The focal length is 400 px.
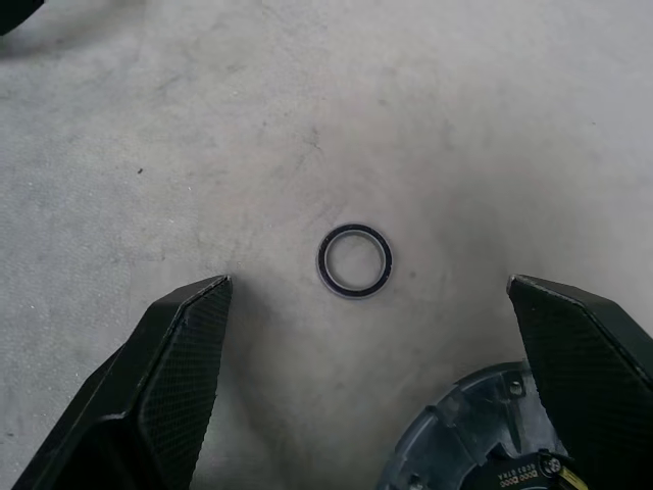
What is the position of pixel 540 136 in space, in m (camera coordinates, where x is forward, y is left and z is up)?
(0.137, -0.075, 0.037)

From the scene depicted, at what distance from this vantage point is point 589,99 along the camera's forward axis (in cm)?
14.4

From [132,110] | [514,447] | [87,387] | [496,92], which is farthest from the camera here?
[496,92]

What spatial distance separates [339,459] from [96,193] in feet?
0.302

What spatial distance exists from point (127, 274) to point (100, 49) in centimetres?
6.9

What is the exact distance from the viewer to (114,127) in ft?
0.369

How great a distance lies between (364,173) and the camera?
0.122 m

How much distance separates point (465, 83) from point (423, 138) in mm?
29

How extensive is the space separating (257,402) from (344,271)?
40 mm

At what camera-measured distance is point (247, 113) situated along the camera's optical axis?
0.121 meters

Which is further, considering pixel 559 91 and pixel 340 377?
pixel 559 91

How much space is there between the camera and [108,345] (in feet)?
0.313

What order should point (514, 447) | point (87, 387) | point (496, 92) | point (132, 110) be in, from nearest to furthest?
point (87, 387) < point (514, 447) < point (132, 110) < point (496, 92)

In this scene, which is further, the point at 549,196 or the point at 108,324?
the point at 549,196

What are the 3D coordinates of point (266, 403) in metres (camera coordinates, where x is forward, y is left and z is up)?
(0.097, 0.013, -0.038)

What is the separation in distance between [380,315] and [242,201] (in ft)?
0.162

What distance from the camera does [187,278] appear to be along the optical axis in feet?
0.343

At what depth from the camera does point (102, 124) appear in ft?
0.368

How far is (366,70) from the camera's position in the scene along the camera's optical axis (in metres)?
0.133

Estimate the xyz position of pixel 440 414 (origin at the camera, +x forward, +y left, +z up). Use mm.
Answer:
(90, -27, -38)

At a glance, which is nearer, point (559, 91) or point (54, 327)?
point (54, 327)

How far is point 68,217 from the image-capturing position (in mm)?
103

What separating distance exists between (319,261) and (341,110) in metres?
0.050
